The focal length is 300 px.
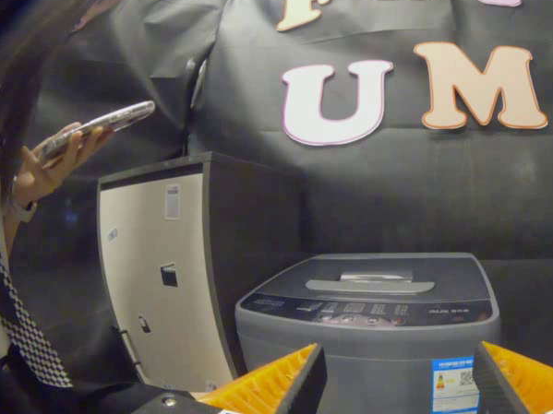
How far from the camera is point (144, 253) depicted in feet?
1.604

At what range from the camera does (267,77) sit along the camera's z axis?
77.8 centimetres

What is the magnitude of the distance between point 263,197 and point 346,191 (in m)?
0.211

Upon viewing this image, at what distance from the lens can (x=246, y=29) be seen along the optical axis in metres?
0.845

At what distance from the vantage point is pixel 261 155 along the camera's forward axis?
29.75 inches

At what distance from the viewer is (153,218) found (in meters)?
0.479

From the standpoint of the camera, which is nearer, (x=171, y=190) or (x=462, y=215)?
(x=171, y=190)

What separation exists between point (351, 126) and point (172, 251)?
486mm

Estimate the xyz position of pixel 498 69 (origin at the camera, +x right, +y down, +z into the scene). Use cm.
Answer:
(49.0, -41.5, 52.5)

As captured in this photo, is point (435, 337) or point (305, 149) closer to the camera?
point (435, 337)

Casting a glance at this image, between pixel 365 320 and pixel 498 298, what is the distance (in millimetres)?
450

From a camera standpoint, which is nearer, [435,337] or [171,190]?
[435,337]

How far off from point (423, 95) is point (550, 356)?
32.45 inches

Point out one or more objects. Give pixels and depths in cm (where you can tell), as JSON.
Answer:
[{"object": "phone", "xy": [94, 126]}, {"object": "grey top-loading washing machine", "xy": [371, 361], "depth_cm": 25.8}, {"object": "person", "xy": [28, 186]}, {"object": "pale door", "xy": [162, 271], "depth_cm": 46.9}]

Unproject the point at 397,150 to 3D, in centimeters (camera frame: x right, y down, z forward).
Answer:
(25.8, -14.7, 62.0)

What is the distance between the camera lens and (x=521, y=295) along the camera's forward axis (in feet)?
1.564

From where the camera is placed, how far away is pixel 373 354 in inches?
10.14

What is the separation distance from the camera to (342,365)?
273mm
